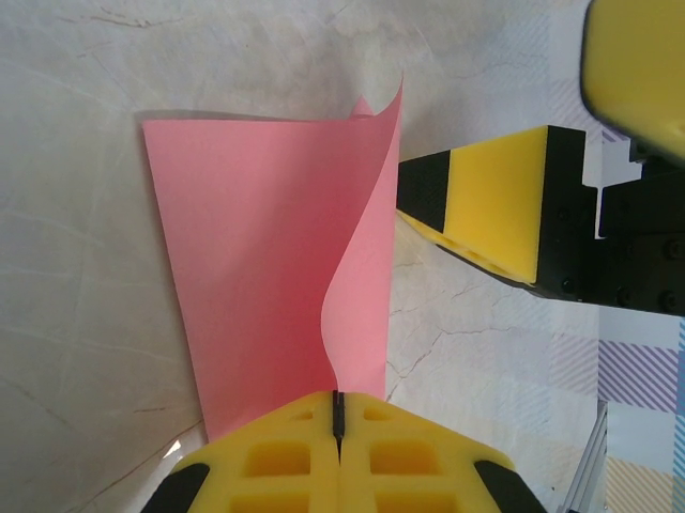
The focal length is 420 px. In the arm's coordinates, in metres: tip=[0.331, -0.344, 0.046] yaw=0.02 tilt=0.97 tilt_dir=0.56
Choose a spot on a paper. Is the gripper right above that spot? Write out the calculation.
Paper: pixel (276, 208)
Spot straight below the gripper: (264, 393)
Offset right in the image ≈ 0.003 m
Offset up in the image ≈ 0.048 m
Image right, in the arm's axes = (cos(yaw), sin(yaw)) = (cos(0.02), sin(0.02)) = (1.000, 0.020)
Image up, in the arm's axes = (-sin(yaw), cos(yaw)) = (-0.020, 1.000)
Move = offset right × image right + offset up × image up = 0.003 × (1.000, 0.020) + 0.048 × (-0.020, 1.000) = (0.002, 0.048) m
Goal = tip + move = (0.331, -0.344) + (0.002, 0.048) = (0.333, -0.296) m
Length of the move = √(0.002² + 0.048²) = 0.048 m
Lined up (within 0.02 m)? 0.048 ≥ 0.02, so no
